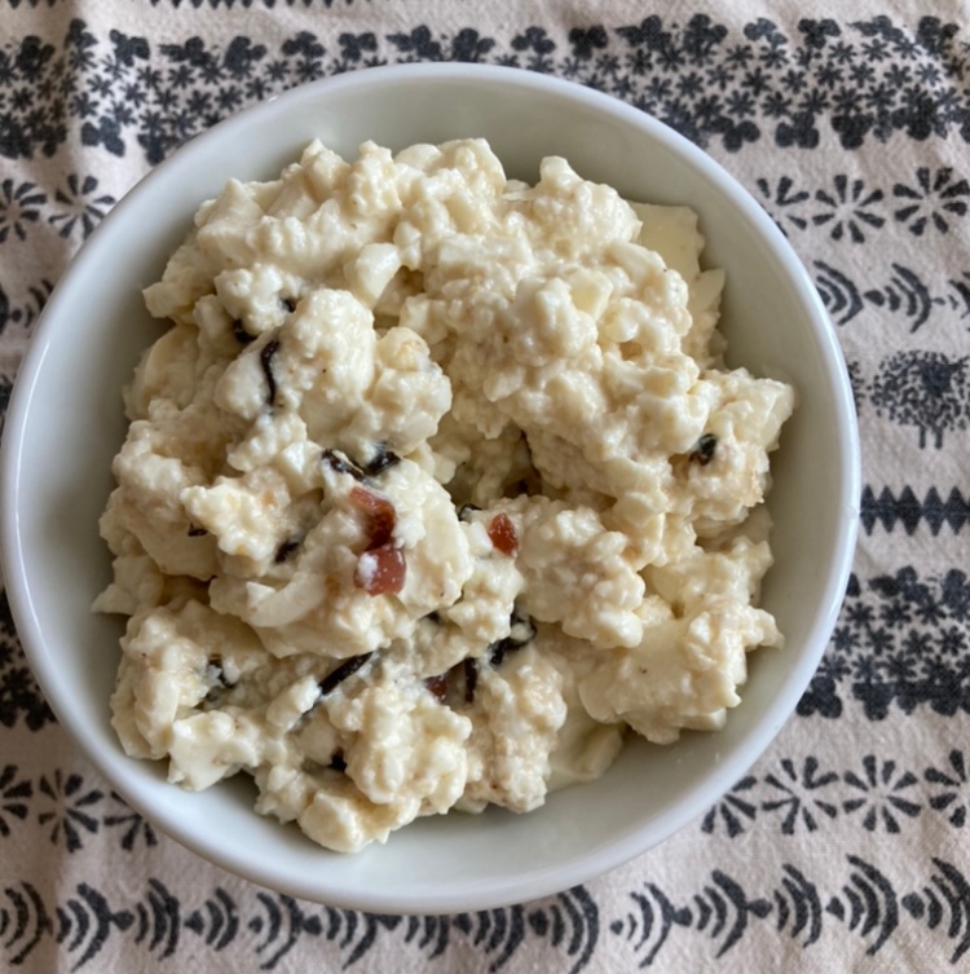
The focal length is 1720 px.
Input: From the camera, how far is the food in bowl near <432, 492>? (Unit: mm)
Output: That's 260 millimetres.
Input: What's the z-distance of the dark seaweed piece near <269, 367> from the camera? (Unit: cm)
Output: Looks like 25.9 centimetres.
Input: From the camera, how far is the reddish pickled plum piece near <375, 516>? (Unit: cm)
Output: It's 25.3 centimetres away.
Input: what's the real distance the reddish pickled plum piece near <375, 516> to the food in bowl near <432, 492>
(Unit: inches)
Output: 0.4 inches or so.
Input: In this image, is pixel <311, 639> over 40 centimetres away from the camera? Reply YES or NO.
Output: NO
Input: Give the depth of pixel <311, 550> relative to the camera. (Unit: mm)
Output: Its depth is about 256 millimetres.
